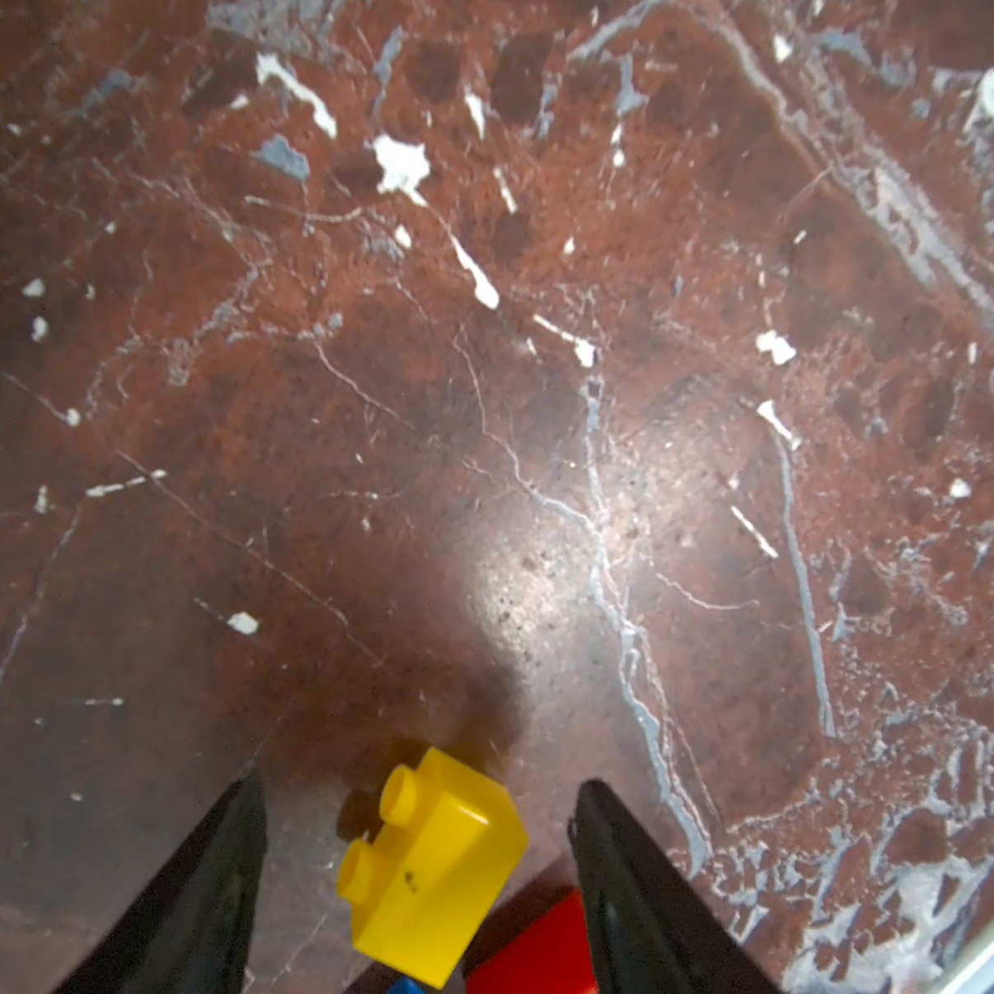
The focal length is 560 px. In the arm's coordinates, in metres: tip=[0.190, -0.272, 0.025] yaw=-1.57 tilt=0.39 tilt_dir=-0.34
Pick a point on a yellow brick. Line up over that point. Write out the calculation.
Yellow brick: pixel (432, 867)
Where the gripper would land: (408, 786)
Offset right in the picture: about 0.004 m
Offset up in the picture: about -0.013 m
Picture right, in the arm's axes = (cos(yaw), sin(yaw)) = (cos(-1.57), sin(-1.57)) = (0.001, -1.000)
Picture up, in the arm's axes = (-sin(yaw), cos(yaw)) = (1.000, 0.001)
Move = offset right * picture right + offset up * picture up = 0.004 * (0.001, -1.000) + (-0.013) * (1.000, 0.001) = (-0.013, -0.004) m
Target = tip + move = (0.190, -0.272) + (-0.013, -0.004) = (0.177, -0.276) m
Length of the move = sqrt((-0.013)^2 + (-0.004)^2) = 0.014 m
Lined up before moving (within 0.02 m)? 0.014 < 0.02, so yes
